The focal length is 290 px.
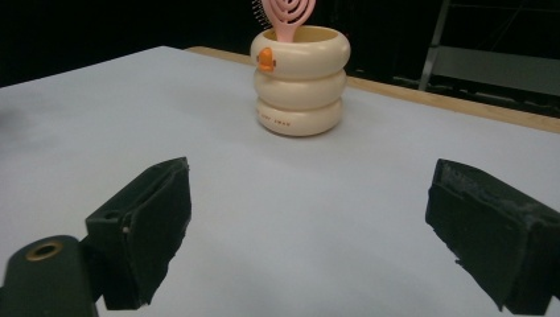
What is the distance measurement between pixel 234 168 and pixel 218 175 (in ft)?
0.05

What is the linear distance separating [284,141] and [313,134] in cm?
3.3

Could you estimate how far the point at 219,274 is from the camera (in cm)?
18.4

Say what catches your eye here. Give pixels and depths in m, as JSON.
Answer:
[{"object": "pink hairbrush", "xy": [287, 17], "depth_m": 0.289}, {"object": "cream ribbed holder", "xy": [301, 79], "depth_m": 0.278}]

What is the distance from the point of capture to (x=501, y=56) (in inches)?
52.75

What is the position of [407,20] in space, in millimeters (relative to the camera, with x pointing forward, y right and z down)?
(1516, 679, -731)

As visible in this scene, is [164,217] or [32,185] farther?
[32,185]

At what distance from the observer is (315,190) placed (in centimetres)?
24.6

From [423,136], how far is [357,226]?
0.527 feet

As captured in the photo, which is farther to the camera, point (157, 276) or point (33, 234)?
point (33, 234)

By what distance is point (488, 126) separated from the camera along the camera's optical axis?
1.081ft

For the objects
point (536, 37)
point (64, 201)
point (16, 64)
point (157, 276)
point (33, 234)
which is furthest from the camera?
point (536, 37)

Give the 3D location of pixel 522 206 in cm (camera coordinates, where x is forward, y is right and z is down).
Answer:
(6.3, 5.4, 1.1)

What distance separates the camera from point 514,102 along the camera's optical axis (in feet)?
5.46

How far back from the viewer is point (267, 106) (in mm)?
309

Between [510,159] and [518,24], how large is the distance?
156.0 cm

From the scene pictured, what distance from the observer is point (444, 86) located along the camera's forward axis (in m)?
1.76

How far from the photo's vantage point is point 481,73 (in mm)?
1425
